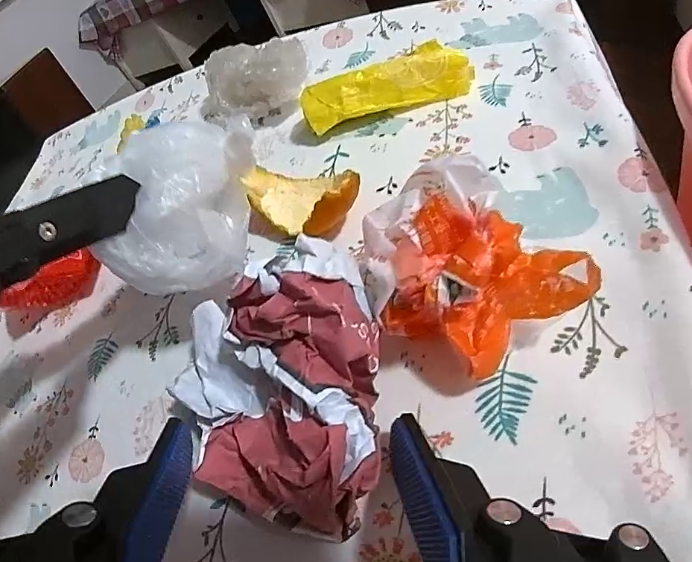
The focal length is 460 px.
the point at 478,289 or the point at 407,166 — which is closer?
the point at 478,289

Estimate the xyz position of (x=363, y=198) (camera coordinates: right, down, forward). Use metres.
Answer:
(0.008, -0.037, 0.202)

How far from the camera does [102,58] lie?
174.6 centimetres

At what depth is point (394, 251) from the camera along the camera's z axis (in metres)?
0.131

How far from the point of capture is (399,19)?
291 mm

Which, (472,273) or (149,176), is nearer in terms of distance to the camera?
(472,273)

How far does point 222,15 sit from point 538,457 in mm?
2278

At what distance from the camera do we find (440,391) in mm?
136

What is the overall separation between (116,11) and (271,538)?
2.063 meters

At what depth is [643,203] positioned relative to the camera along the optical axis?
0.470 feet

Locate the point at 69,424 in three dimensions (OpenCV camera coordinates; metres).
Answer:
(-0.125, 0.065, 0.174)

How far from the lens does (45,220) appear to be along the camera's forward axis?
0.344 feet

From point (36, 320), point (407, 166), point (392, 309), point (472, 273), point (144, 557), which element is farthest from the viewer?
point (36, 320)

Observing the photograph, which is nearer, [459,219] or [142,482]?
[142,482]

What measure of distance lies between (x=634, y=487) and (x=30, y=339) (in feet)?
0.980

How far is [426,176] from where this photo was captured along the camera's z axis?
0.136 meters

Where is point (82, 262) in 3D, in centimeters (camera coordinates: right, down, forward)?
(-14.2, -1.2, 22.0)

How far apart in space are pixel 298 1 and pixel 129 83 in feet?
3.407

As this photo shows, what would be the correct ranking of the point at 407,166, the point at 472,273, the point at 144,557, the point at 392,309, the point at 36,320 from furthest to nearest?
the point at 36,320 > the point at 407,166 > the point at 392,309 > the point at 472,273 > the point at 144,557

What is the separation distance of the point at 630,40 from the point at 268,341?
1.368m

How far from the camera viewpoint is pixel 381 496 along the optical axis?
12.1cm

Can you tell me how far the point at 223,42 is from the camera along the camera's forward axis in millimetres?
1882

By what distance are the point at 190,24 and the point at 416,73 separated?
1.954 metres
